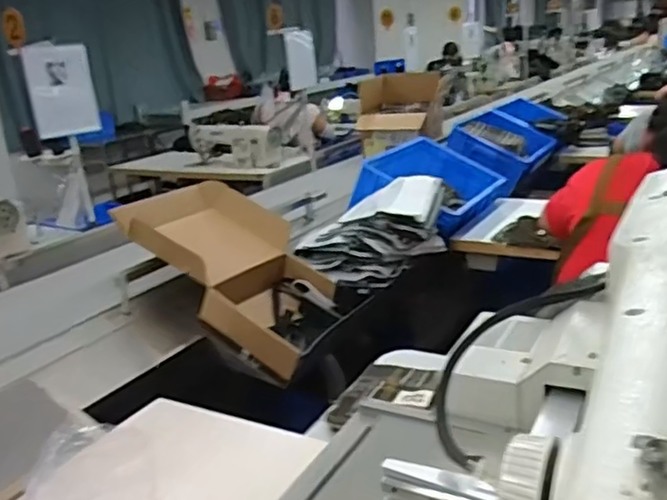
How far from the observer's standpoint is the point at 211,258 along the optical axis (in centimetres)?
158.6

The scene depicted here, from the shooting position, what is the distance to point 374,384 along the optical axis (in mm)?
1154

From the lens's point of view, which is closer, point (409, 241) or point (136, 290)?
point (136, 290)

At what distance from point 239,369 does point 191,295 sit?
24.7cm

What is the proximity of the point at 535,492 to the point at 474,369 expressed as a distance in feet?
1.447

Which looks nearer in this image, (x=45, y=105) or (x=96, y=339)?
(x=96, y=339)

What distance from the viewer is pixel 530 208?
2.292 metres

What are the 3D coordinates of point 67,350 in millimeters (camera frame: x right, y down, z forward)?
(-549, 208, 1330)

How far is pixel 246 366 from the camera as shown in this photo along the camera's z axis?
57.60 inches

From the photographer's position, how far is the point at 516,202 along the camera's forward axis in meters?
2.365

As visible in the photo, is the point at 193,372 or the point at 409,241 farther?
the point at 409,241

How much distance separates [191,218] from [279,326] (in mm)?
346

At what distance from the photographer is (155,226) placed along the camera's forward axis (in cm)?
153.2

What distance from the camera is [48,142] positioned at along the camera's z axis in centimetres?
249.9

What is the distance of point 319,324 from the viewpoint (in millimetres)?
1582

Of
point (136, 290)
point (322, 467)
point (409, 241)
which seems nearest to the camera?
point (322, 467)

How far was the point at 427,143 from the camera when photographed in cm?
253.5

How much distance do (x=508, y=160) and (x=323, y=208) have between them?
89.9 centimetres

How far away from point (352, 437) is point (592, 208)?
888 mm

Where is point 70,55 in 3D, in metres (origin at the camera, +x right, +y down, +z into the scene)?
(-1.011, -0.747, 2.473)

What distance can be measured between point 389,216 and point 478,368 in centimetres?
97.6

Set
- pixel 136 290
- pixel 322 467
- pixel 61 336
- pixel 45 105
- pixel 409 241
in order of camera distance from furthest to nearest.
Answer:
1. pixel 45 105
2. pixel 409 241
3. pixel 136 290
4. pixel 61 336
5. pixel 322 467

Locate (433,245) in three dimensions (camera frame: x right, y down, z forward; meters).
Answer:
(0.282, -0.011, 1.823)
